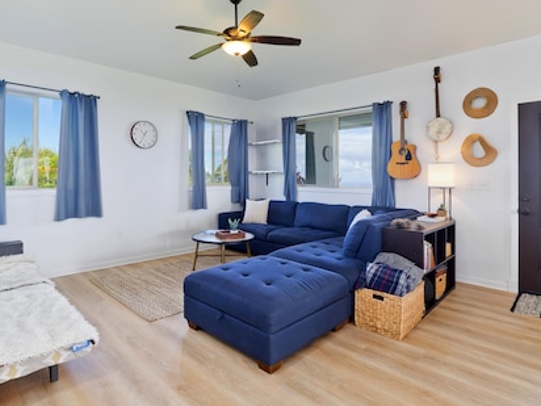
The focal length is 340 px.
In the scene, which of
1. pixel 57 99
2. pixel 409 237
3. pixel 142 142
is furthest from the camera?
pixel 142 142

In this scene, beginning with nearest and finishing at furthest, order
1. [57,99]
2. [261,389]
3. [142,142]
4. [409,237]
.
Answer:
[261,389] → [409,237] → [57,99] → [142,142]

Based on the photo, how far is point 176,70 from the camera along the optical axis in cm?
455

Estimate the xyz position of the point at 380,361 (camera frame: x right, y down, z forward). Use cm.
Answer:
(73, 106, 243)

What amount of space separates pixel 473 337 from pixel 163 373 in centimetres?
233

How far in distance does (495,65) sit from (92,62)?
15.9 feet

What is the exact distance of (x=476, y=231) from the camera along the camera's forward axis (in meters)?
4.13

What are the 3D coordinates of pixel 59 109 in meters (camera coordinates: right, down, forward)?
(-2.68, -1.19, 4.09)

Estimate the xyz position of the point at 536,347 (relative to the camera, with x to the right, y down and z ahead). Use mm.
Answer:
(1914, 1030, 2681)

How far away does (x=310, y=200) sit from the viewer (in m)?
5.83

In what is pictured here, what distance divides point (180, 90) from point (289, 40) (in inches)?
121

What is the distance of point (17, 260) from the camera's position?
10.6ft

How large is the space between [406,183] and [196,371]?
356 centimetres

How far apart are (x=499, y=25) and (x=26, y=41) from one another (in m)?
4.91

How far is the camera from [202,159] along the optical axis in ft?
17.7

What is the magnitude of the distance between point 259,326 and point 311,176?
3912 mm

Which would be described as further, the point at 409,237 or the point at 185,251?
the point at 185,251

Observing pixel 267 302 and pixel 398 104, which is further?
pixel 398 104

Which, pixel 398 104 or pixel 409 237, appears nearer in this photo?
pixel 409 237

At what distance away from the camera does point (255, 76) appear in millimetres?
4931

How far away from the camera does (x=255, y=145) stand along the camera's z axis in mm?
6457

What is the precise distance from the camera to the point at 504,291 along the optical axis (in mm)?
3922

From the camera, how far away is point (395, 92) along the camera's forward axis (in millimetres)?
4634
